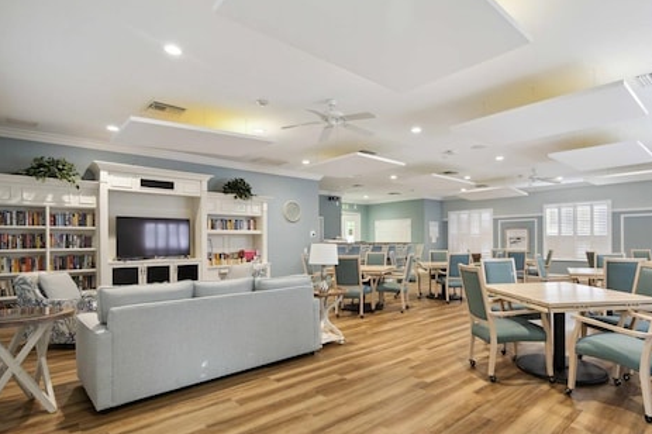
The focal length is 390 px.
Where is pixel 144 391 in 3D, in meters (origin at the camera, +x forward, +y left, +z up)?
(2.94, 1.32, -1.29)

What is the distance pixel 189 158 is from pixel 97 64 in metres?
3.54

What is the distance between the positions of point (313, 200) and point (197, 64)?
5527 mm

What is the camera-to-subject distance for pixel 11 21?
315 centimetres

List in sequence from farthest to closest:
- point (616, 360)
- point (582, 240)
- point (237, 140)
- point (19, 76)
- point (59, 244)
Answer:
1. point (582, 240)
2. point (59, 244)
3. point (237, 140)
4. point (19, 76)
5. point (616, 360)

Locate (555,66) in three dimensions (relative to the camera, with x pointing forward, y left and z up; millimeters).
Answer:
(3477, -2092, 1354)

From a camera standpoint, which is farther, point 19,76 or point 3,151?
point 3,151

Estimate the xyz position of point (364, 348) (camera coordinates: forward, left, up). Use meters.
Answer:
(4.20, -0.43, -1.45)

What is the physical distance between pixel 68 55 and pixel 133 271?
11.9 ft

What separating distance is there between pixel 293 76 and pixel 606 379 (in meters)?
3.88

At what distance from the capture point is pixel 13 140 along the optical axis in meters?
6.04

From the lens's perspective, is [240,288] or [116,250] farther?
[116,250]

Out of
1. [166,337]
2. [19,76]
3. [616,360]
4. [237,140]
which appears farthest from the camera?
[237,140]

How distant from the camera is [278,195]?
8527 millimetres

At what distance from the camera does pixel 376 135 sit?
5902mm

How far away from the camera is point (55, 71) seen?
3996 mm

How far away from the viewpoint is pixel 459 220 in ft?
43.1

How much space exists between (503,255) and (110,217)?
295 inches

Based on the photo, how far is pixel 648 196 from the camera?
892 cm

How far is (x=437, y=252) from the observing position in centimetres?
839

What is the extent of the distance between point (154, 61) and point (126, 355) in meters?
2.50

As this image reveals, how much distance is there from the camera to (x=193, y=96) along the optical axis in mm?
4579
